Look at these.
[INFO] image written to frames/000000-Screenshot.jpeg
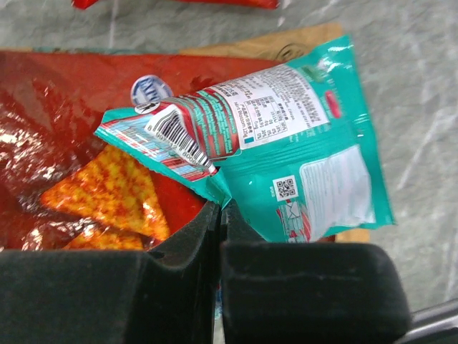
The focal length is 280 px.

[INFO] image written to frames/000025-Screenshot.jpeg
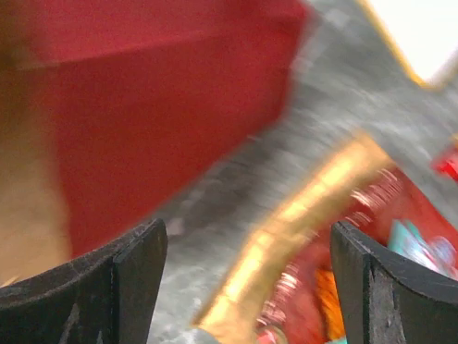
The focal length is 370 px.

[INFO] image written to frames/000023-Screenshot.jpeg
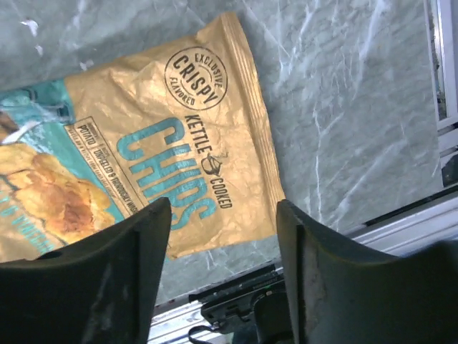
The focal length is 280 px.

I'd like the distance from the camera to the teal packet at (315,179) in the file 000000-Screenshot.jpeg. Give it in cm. around 15.9 centimeters
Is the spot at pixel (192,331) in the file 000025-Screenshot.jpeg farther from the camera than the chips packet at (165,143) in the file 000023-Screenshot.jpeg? yep
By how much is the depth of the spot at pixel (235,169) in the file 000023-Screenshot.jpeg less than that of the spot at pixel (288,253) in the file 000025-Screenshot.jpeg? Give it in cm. 3.8 centimeters
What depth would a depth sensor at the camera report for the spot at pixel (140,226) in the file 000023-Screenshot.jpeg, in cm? around 10.2 centimeters
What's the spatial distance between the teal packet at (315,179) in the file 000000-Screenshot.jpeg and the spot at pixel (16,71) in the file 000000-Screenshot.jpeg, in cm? around 15.7 centimeters
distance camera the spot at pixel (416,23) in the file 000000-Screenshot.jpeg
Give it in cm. around 24.5 centimeters
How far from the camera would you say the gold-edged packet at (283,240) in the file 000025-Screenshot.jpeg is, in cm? around 29.3 centimeters
